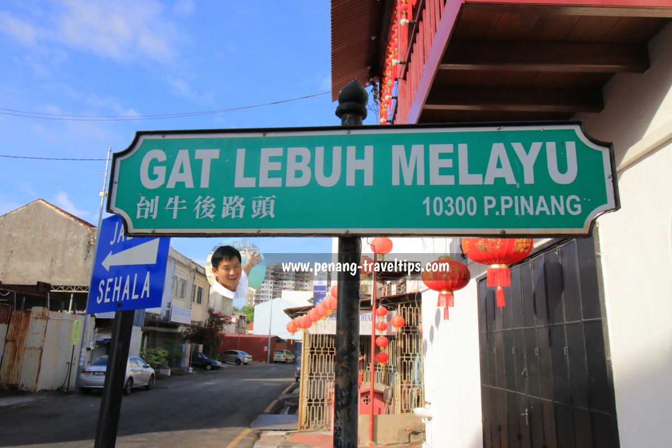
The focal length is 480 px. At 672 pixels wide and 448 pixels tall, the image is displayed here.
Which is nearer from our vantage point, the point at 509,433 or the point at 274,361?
the point at 509,433

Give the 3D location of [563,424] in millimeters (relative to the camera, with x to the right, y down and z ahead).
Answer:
(1812, 1597, 3797)

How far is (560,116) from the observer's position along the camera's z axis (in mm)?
3686

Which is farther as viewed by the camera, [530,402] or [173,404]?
[173,404]

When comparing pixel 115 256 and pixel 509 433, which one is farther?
pixel 509 433

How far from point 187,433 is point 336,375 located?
353 inches

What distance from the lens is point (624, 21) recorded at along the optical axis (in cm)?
270

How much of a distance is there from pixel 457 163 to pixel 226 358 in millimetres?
38442

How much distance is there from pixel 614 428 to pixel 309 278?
2168 centimetres

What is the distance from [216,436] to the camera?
30.2 feet

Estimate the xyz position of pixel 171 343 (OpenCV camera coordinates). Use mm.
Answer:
(-9546, 6944, 27641)

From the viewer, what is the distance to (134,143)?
1.92m

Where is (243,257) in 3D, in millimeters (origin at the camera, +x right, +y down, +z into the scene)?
(-563, 203, 2906)

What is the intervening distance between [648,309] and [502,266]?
3.96 feet

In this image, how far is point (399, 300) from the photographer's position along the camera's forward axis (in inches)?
432

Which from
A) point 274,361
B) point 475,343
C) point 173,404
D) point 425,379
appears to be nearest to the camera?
point 475,343

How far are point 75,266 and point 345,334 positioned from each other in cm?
2457

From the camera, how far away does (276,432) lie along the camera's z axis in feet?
33.1

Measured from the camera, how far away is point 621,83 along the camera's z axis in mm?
3146

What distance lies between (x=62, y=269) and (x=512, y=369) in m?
23.3

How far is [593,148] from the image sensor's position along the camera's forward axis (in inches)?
67.2

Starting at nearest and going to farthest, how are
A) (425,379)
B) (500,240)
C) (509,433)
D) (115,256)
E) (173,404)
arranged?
(115,256), (500,240), (509,433), (425,379), (173,404)

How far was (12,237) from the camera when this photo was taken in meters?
23.1
